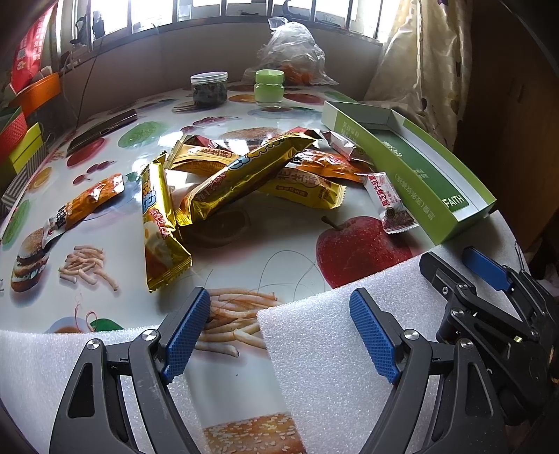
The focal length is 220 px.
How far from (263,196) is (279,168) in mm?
27

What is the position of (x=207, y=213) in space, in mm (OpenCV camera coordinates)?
(-51, -15, 148)

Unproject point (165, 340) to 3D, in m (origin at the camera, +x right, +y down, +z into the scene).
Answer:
(-0.043, 0.041, 0.067)

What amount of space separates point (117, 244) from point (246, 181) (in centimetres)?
11.6

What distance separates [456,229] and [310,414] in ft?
0.599

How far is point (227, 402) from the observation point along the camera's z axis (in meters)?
0.083

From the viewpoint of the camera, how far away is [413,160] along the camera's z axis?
0.248 meters

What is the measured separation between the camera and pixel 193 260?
5.35 inches

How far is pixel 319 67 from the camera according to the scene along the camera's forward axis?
15.98 inches

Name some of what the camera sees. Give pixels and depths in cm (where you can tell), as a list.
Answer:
- open green box [416,164]: 24.3 cm
- long gold packet [241,175]: 15.2 cm
- phone [103,130]
- plastic bag [292,52]: 38.8 cm
- green-lidded jar [269,86]: 30.6 cm
- dark-filled jar [209,88]: 30.7 cm

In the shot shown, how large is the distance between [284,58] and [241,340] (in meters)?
0.581

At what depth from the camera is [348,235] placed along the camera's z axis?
0.158 metres

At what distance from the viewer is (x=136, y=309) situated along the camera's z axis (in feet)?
0.357

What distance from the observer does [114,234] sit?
141 millimetres

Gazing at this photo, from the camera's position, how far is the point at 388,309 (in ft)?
0.380

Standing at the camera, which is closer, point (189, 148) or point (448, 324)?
point (448, 324)
